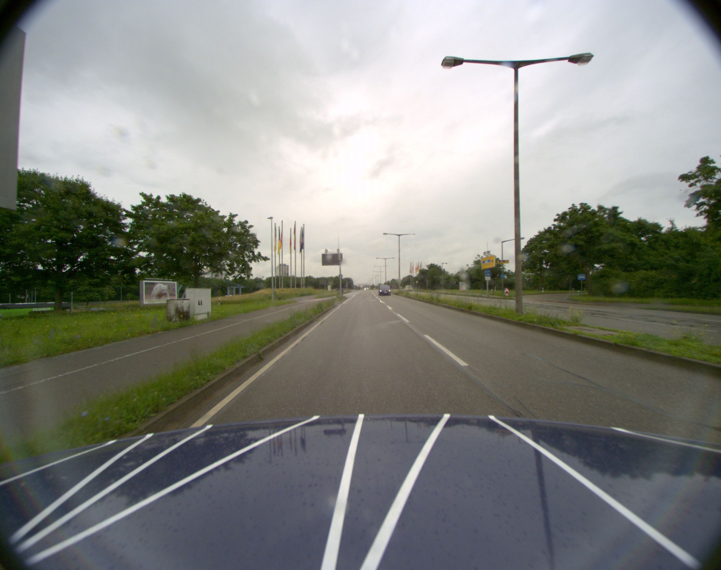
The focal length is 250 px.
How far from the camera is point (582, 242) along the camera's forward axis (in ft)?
92.9

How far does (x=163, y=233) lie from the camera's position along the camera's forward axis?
77.4 ft

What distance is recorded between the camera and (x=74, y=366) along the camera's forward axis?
5146mm

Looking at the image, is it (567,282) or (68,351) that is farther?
(567,282)

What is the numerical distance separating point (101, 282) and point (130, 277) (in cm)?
400

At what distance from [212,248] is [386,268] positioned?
55763 millimetres

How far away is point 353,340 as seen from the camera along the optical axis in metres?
7.87

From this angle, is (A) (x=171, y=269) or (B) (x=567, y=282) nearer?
(A) (x=171, y=269)

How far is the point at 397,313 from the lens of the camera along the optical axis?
1499 cm

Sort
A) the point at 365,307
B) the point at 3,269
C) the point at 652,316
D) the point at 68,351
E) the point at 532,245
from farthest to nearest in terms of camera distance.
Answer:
the point at 532,245 → the point at 3,269 → the point at 365,307 → the point at 652,316 → the point at 68,351

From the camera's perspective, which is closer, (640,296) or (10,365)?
(10,365)

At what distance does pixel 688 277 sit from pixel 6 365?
123ft

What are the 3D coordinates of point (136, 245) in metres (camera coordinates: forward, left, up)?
(26.66, 23.69, 4.50)

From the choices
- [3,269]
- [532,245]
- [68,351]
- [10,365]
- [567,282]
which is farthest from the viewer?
[567,282]

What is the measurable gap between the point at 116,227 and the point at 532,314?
118ft

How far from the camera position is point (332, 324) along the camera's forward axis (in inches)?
442

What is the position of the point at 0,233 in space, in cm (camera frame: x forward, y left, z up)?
(2037, 2904, 436)

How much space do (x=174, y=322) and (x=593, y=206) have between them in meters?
40.7

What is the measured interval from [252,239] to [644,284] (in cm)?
4280

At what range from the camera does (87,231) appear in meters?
23.6

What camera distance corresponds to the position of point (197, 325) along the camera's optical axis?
10050mm

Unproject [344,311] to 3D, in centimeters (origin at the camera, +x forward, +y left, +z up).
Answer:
(1751, 121, -160)

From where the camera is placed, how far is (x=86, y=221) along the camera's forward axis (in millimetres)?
23414
